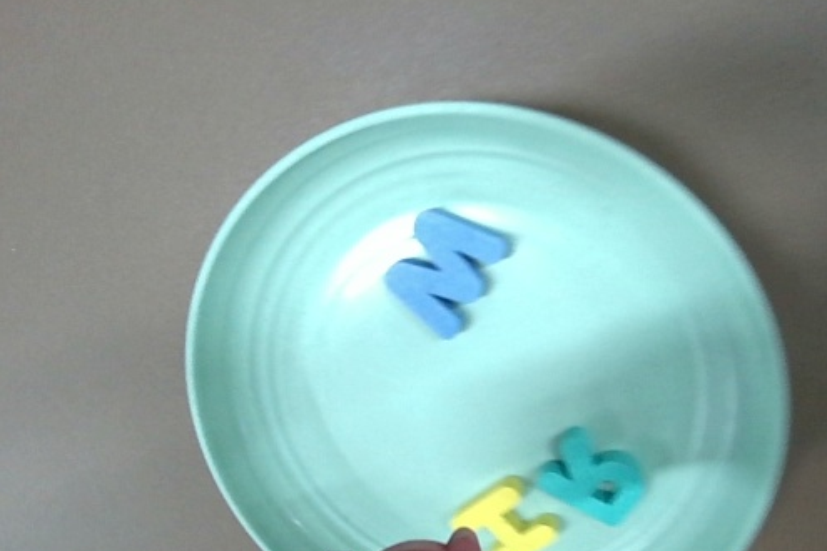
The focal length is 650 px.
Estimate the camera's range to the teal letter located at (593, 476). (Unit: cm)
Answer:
That's 22.7 cm.
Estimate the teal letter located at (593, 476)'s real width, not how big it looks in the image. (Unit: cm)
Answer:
Somewhere near 3.1 cm.
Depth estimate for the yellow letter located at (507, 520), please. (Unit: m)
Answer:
Close to 0.241 m.
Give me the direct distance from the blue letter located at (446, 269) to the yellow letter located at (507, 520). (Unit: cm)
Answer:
My estimate is 9.5 cm.
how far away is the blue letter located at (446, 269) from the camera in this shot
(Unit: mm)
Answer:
It's about 217 mm away.
